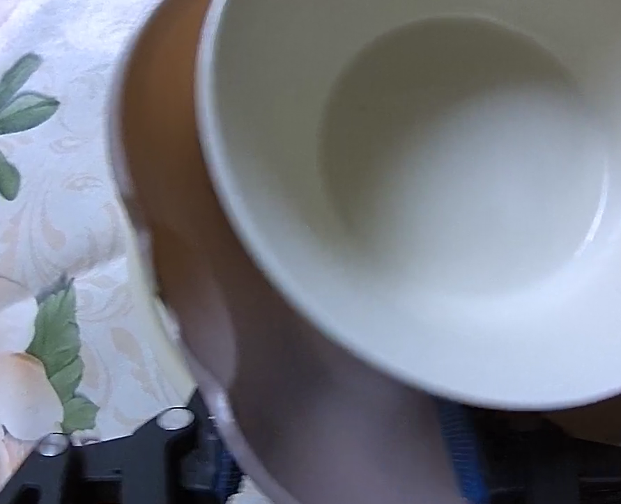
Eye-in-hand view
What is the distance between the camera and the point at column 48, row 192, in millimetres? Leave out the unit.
163

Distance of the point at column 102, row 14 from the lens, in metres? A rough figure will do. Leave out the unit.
0.17

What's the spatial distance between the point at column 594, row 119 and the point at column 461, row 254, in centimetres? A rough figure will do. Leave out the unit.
6

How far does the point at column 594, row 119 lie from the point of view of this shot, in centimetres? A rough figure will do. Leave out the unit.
9

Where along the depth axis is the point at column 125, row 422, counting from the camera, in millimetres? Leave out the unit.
157

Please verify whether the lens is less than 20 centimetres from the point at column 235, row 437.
Yes.

